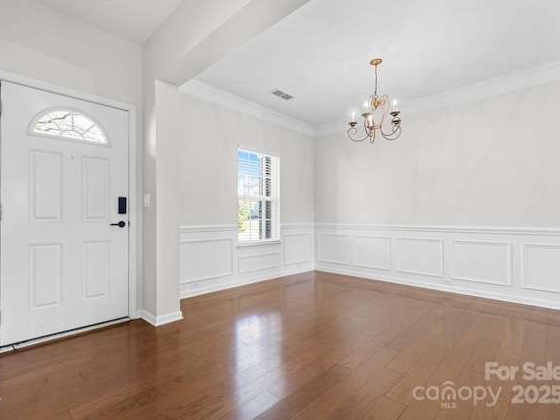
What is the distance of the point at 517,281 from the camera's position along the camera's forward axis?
3748 mm

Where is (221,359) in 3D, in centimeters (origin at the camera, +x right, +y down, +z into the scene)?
(-43, 111, 223)

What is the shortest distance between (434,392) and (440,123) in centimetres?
366

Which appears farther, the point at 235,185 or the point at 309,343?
the point at 235,185

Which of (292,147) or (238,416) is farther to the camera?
(292,147)

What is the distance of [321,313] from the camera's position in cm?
330

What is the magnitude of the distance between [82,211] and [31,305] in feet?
2.78

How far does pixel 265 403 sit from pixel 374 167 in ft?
13.4

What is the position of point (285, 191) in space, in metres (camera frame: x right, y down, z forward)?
(0.10, -0.33, 5.30)

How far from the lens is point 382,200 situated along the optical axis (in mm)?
4924

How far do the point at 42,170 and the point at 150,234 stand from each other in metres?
1.03

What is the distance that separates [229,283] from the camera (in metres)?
4.36

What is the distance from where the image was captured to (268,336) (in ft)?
8.68

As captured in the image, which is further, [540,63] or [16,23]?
[540,63]

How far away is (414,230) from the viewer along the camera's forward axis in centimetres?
458

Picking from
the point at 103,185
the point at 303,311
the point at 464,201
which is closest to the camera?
the point at 103,185

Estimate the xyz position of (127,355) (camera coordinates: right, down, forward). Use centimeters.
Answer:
(-116, 111, 226)

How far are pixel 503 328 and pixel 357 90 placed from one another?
3215 millimetres

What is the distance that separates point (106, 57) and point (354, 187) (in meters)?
3.96

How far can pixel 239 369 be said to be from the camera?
6.87 ft

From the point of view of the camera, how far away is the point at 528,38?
9.84 ft

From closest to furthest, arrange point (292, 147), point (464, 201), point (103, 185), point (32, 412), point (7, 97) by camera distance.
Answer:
point (32, 412) → point (7, 97) → point (103, 185) → point (464, 201) → point (292, 147)

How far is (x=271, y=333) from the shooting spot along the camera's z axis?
2714 mm
